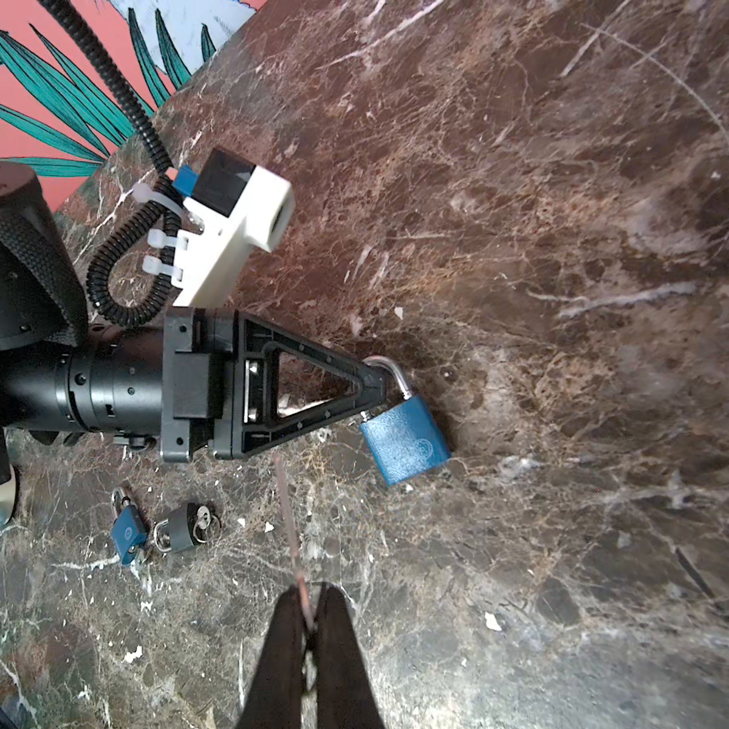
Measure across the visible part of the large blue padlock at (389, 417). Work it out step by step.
Actual size ~ 3.6 cm
Edges: (362, 432), (423, 401)
Size in the image = sqrt((423 - 362)**2 + (432 - 401)**2) = 68 px
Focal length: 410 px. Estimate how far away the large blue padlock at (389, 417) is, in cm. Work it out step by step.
Distance from the camera = focal length * actual size / size in the image = 410 * 3.6 / 68 = 21.7 cm
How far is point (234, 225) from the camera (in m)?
0.205
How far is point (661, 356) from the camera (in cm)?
16.6
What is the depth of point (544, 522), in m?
0.184
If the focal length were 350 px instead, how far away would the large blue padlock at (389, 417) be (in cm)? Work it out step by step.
Distance from the camera = focal length * actual size / size in the image = 350 * 3.6 / 68 = 18.5 cm
